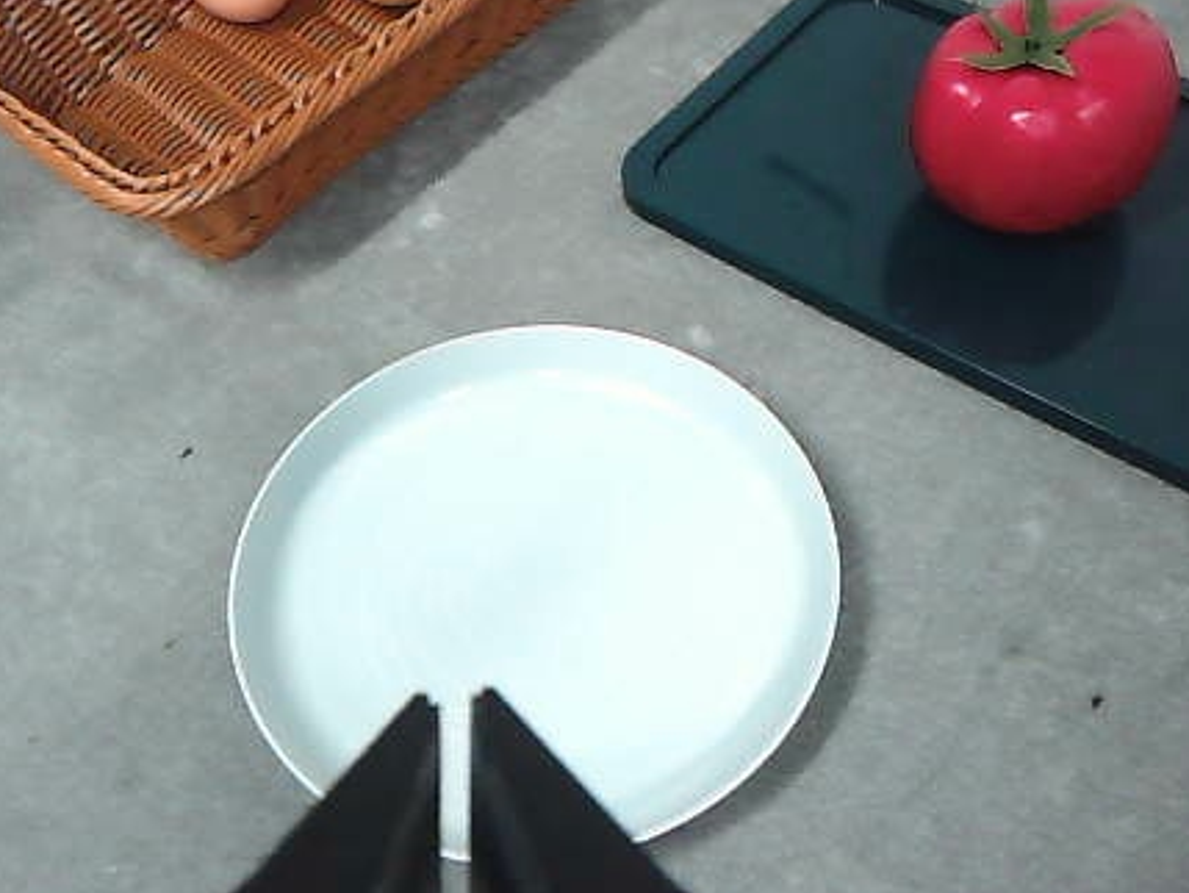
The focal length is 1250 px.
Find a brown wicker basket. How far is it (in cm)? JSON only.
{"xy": [70, 62], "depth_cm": 57.2}
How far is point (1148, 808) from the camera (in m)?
0.326
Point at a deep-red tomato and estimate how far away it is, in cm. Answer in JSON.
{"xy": [1043, 109], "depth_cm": 39.0}
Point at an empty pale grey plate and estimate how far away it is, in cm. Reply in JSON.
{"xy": [375, 492], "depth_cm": 42.2}
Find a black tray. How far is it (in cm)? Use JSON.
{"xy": [843, 159], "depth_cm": 47.5}
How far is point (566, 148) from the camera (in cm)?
51.2
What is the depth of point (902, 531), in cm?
38.5
